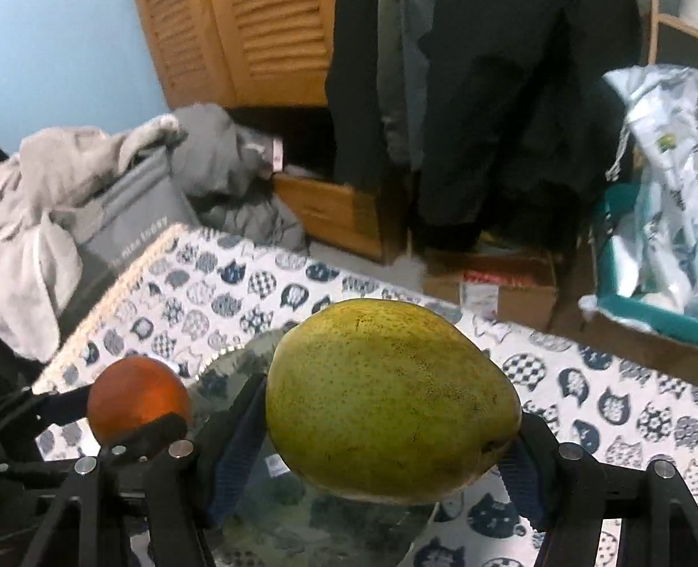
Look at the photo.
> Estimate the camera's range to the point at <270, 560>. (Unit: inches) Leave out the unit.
8.7
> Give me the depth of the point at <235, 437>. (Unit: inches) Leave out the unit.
3.2
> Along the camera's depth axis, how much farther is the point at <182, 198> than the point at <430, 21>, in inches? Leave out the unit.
7.6
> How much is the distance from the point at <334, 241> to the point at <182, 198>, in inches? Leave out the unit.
18.6
